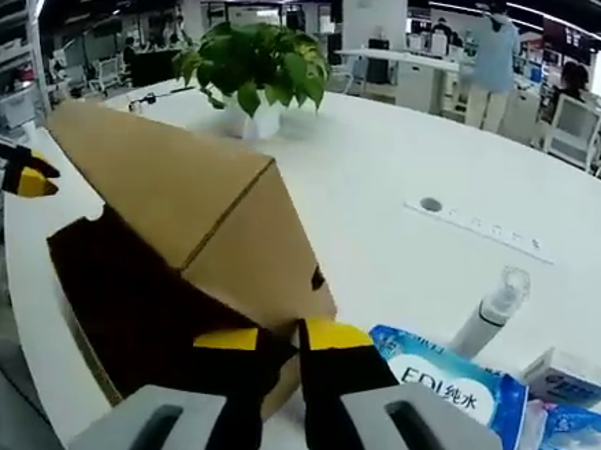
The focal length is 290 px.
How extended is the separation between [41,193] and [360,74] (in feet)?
15.209

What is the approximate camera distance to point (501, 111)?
6.438 ft

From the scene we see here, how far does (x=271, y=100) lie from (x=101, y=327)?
1.739 feet

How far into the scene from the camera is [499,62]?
1653 mm

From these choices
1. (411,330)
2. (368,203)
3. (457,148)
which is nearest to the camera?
(411,330)

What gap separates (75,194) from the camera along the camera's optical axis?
1.571ft

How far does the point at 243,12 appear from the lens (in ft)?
16.903

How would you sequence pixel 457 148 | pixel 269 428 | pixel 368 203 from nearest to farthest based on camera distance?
pixel 269 428 → pixel 368 203 → pixel 457 148

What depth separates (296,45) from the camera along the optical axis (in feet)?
1.821

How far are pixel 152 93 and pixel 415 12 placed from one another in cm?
661.1

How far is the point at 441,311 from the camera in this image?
30.0 centimetres

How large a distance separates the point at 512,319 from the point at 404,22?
5817 mm

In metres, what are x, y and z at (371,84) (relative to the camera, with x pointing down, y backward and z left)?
(-2.251, -4.184, -1.191)

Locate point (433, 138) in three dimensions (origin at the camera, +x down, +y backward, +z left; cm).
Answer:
(-22.6, -70.6, -36.7)

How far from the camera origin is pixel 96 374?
0.712 feet

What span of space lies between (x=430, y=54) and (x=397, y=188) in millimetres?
5007

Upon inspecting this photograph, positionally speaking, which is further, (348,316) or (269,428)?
(348,316)

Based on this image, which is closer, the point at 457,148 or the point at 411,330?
the point at 411,330

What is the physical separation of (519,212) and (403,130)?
0.411 m

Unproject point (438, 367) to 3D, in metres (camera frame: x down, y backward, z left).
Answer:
(0.127, -0.210, -0.121)

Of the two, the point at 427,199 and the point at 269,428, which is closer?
the point at 269,428

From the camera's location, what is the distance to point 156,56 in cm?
228.3

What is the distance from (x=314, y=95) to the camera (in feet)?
1.963
